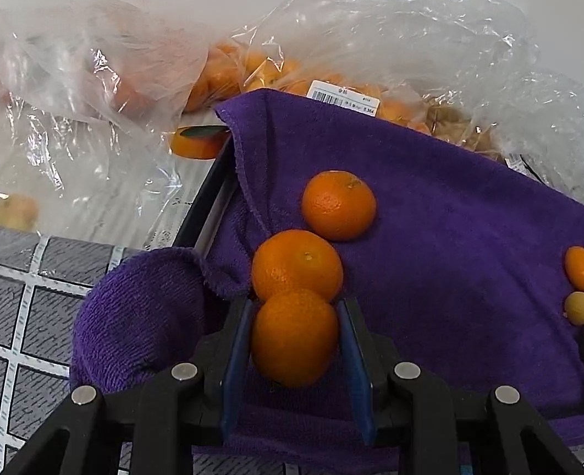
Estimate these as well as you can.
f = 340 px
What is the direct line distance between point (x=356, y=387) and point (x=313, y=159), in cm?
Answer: Just about 17.1 centimetres.
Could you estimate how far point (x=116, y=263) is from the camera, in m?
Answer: Depth: 0.148 metres.
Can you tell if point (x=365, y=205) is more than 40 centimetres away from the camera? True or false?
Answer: false
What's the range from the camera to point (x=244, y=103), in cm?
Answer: Approximately 20.4 centimetres.
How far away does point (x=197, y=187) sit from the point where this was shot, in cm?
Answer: About 20.1 centimetres from the camera.
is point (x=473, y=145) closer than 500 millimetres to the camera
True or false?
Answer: true
